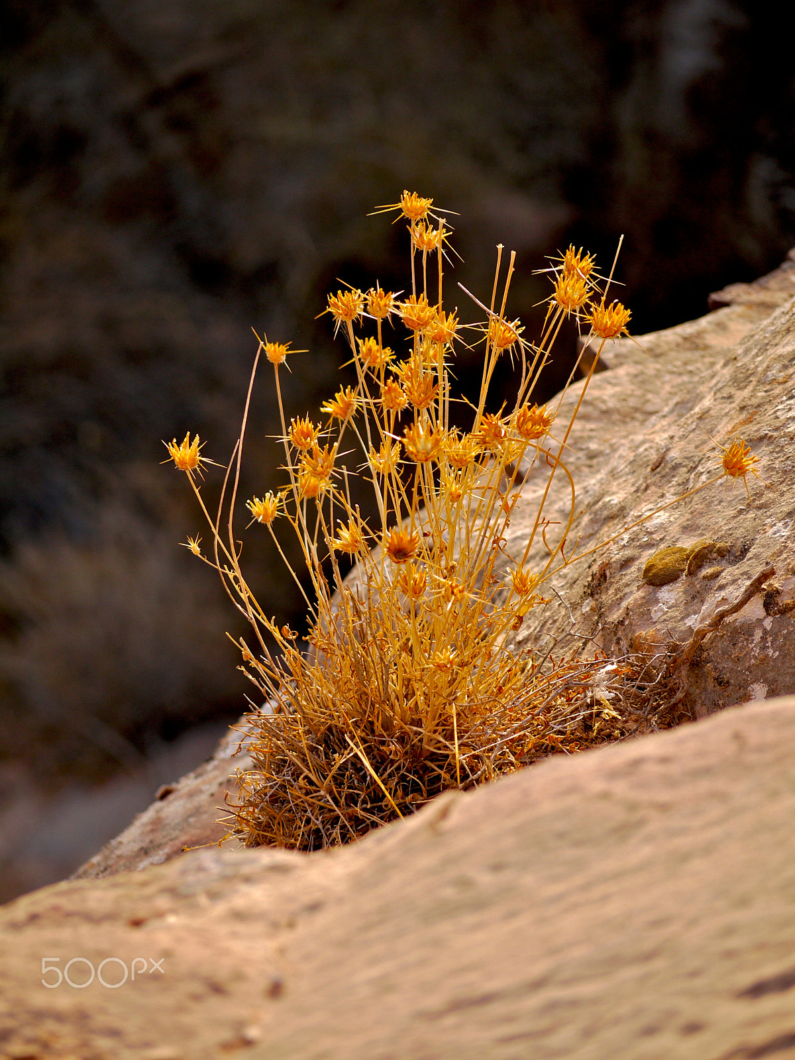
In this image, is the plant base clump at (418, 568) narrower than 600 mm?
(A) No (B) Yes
(B)
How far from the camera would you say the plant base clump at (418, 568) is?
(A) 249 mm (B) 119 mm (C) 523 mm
(C)
